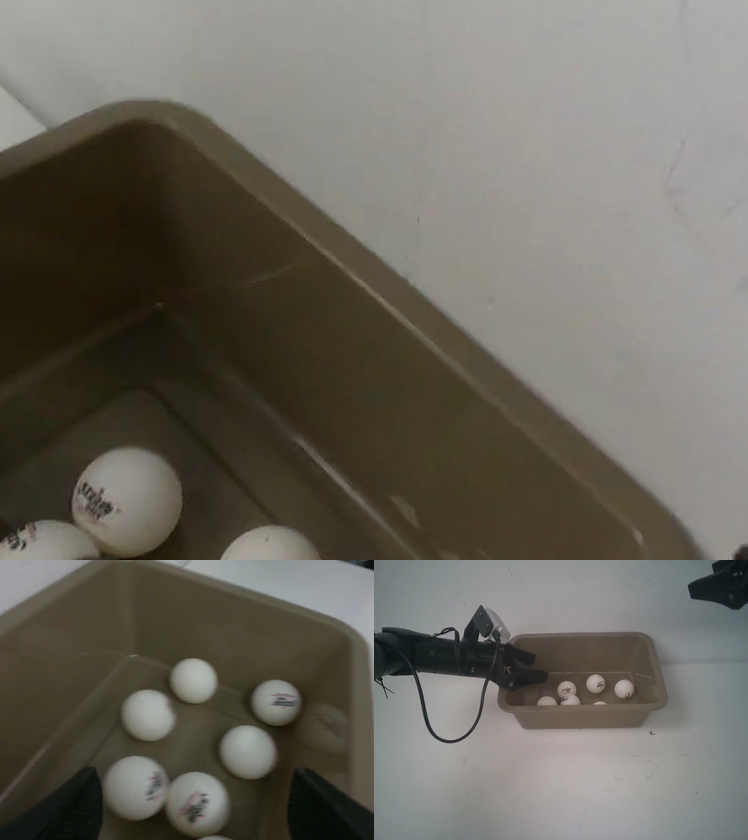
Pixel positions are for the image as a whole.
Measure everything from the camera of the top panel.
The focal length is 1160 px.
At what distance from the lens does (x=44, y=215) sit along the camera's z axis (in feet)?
1.543

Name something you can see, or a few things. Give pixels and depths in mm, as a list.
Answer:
- bin (569, 498): 388 mm

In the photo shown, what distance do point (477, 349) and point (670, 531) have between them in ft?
0.302

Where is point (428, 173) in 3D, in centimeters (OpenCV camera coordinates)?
(1.8, -3.5, 38.9)

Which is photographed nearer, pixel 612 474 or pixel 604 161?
pixel 604 161

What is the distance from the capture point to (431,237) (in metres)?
0.406

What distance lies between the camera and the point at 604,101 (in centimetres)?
31.4

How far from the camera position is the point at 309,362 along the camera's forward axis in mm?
473

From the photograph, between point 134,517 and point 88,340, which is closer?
point 134,517

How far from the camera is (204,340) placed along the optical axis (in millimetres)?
520

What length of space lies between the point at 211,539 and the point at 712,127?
26.3 centimetres

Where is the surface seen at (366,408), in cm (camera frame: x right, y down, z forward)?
(-0.3, 5.1, 45.6)

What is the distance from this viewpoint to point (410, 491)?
0.455 m

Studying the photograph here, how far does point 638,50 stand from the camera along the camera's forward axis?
0.974 ft

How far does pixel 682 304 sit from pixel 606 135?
53 mm

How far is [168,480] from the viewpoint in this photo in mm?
434

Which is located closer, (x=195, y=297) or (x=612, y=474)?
(x=612, y=474)

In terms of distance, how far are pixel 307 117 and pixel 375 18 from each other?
0.223ft
